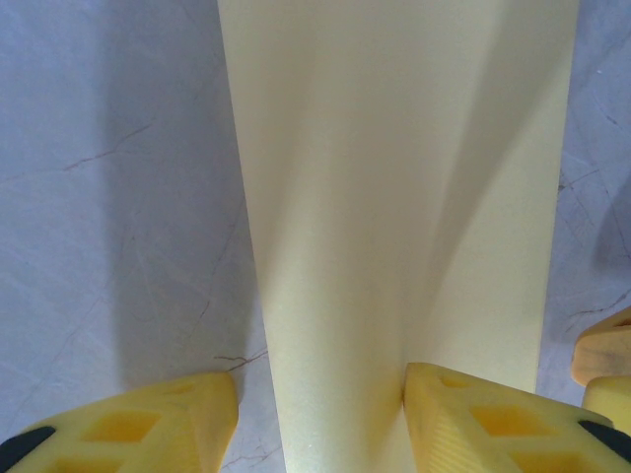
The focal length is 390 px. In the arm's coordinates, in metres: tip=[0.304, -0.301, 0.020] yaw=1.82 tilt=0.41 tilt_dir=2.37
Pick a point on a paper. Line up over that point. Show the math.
Paper: at (394, 197)
Going straight down, the gripper lands at: (309, 378)
Gap right in the image ≈ 0.022 m
Gap up in the image ≈ 0.044 m
Image right, in the arm's axes = (cos(yaw), sin(yaw)) = (cos(1.82), sin(1.82)) = (-0.247, 0.969)
Image up, in the arm's axes = (-sin(yaw), cos(yaw)) = (-0.969, -0.247)
Move = gap right · image right + gap up · image up = 0.022 · (-0.247, 0.969) + 0.044 · (-0.969, -0.247) = (-0.048, 0.010) m
New position = tip + move = (0.304, -0.301) + (-0.048, 0.010) = (0.256, -0.291) m
Distance to move = √((-0.048)² + 0.010²) = 0.049 m
Already lined up (within 0.02 m)? 0.049 ≥ 0.02, so no
